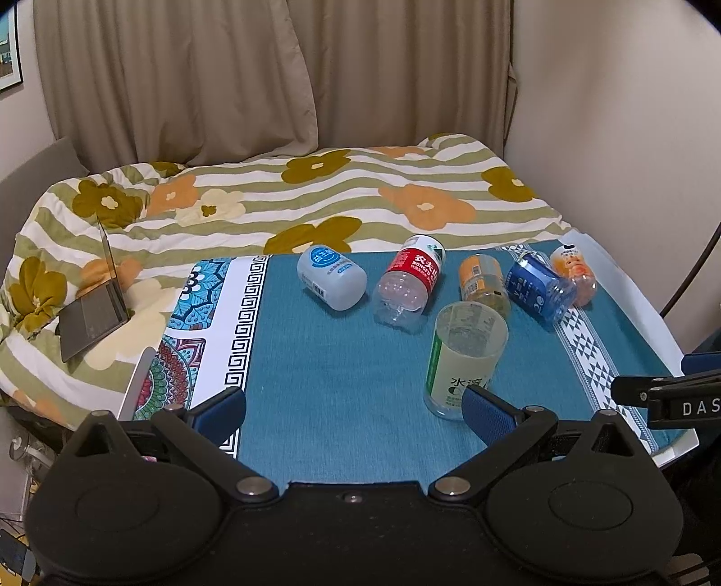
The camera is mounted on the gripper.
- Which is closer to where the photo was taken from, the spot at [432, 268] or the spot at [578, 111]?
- The spot at [432, 268].
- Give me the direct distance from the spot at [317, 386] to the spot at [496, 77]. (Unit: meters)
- About 1.544 m.
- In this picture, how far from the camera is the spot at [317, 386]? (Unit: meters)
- About 0.342 m.
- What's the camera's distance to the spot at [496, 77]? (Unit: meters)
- About 1.134 m.
